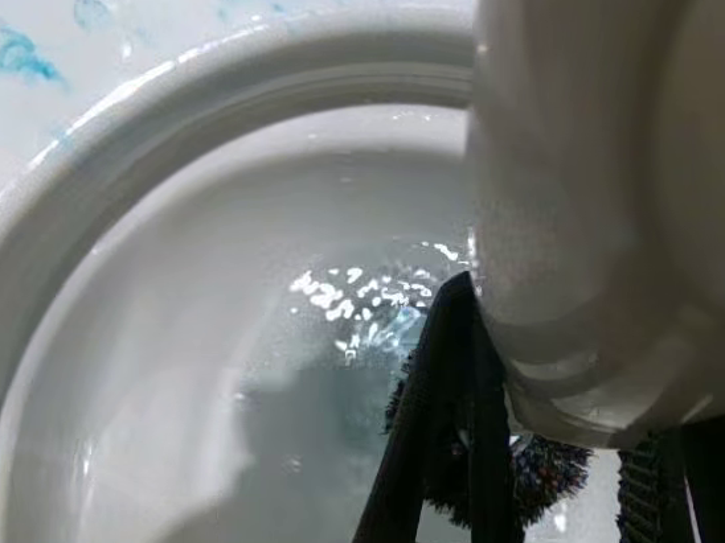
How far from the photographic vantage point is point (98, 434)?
34.3 centimetres

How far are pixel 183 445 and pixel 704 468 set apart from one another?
1.007 ft

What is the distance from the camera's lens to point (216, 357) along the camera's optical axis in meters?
0.374

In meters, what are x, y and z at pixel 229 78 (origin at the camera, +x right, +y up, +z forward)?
(-0.038, 0.056, 0.264)

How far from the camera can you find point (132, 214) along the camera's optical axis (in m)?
0.311

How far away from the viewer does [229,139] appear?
30.6 cm

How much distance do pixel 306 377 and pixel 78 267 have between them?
136 millimetres

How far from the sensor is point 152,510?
14.26 inches

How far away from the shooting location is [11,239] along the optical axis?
247 millimetres

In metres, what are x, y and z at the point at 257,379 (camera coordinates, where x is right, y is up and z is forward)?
(-0.046, -0.049, 0.392)

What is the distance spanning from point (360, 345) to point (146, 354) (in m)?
0.120

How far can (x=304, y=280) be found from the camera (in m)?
0.385

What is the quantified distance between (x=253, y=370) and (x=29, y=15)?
184 millimetres

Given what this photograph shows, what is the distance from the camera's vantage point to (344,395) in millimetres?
431

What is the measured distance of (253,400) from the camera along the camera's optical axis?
15.47 inches

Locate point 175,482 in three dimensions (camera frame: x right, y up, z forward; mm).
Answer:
(-78, -90, 370)
